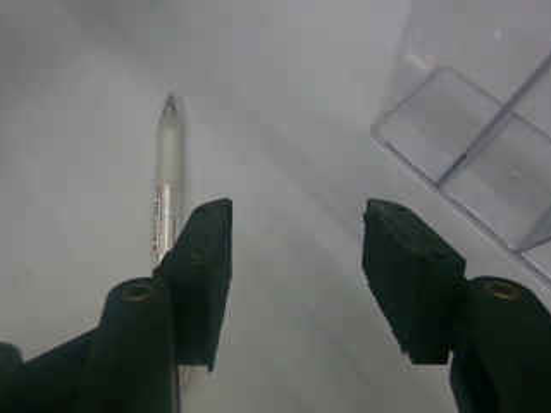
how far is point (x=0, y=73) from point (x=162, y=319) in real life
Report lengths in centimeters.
Around 22.4 cm.
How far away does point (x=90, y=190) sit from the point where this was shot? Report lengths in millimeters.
Around 180 mm.
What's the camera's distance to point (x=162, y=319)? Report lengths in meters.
Around 0.061 m.
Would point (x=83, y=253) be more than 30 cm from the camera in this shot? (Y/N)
N.
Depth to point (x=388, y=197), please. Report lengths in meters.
Around 0.171 m.
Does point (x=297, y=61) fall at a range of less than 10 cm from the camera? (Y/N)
N.
